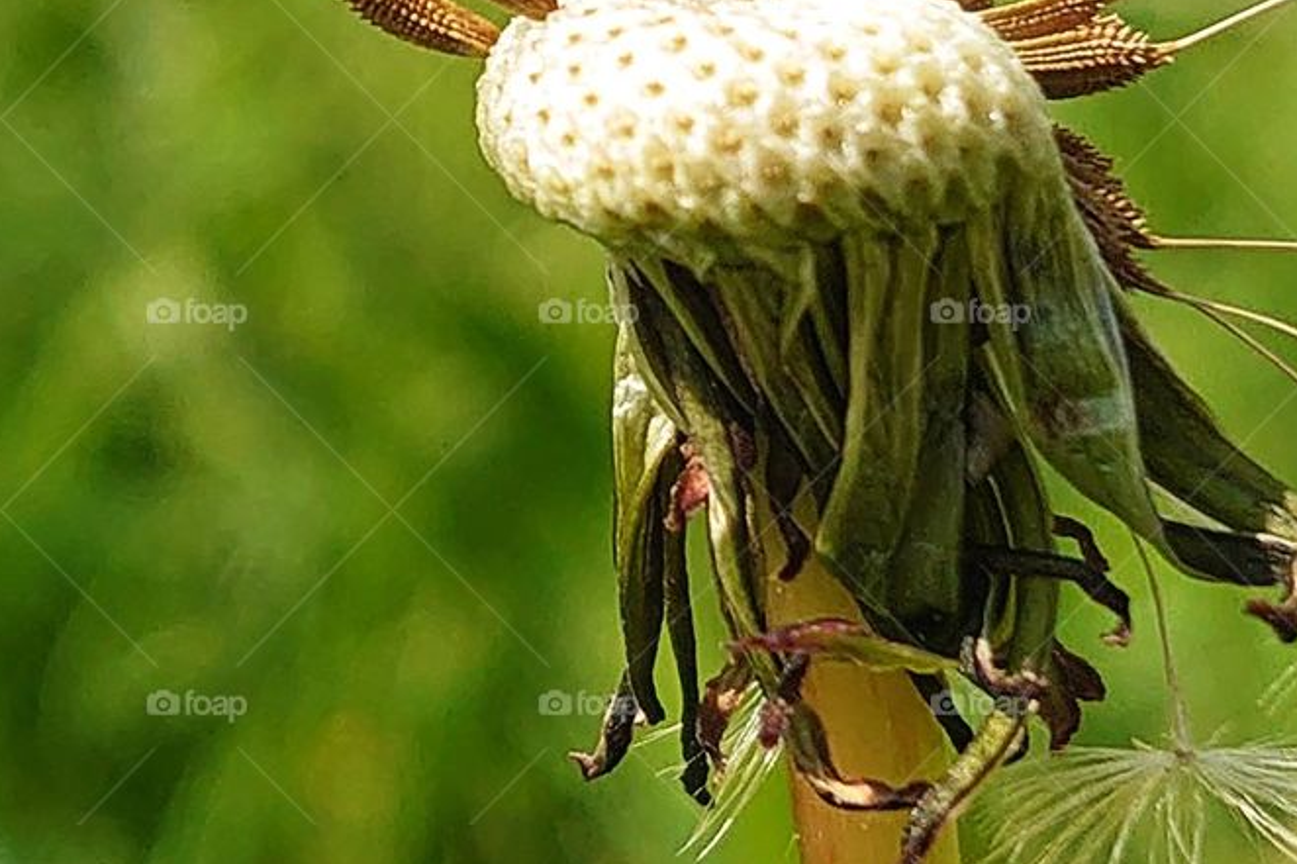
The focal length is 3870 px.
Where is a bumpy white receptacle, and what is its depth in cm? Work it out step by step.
Position in the image: (755, 112)
Endpoints: (480, 106), (1047, 116)
Span in the image = sqrt((1047 - 480)^2 + (116 - 106)^2) = 567 px
Real span: about 1.0 cm
Distance = focal length * real span / span in the image = 3870 * 1.0 / 567 = 6.8 cm
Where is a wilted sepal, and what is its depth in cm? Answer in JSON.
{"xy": [639, 555], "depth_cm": 7.5}
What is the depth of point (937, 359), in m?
0.07
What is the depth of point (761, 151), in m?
0.07
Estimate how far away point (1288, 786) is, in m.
0.09
